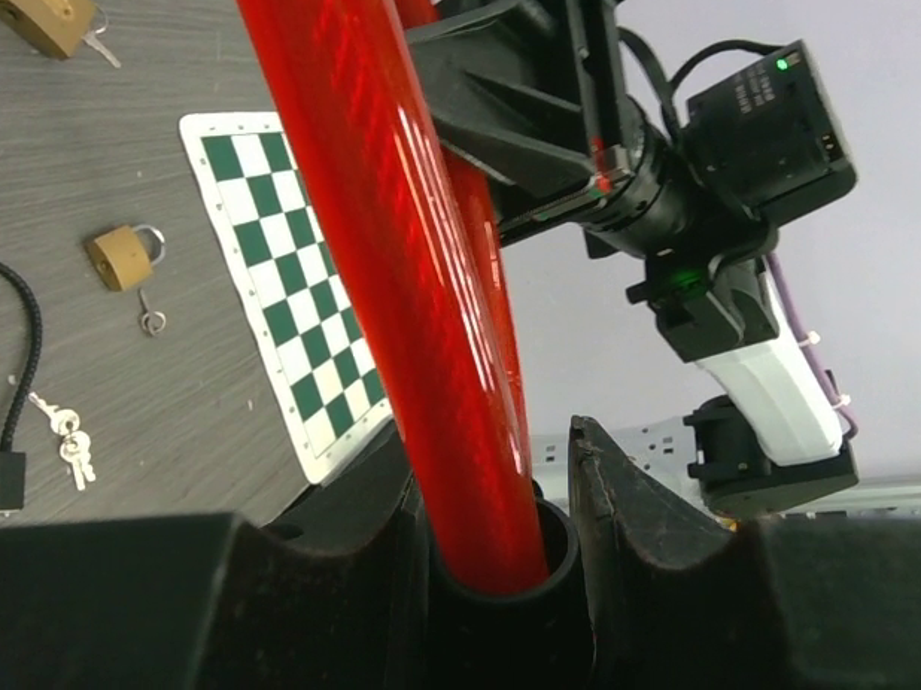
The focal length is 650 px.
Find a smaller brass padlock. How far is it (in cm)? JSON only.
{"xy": [121, 258], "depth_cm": 42.5}
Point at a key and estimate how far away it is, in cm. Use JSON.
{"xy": [91, 38], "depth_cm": 43.9}
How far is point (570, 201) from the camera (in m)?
0.218
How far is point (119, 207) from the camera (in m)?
0.443
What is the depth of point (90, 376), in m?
0.405
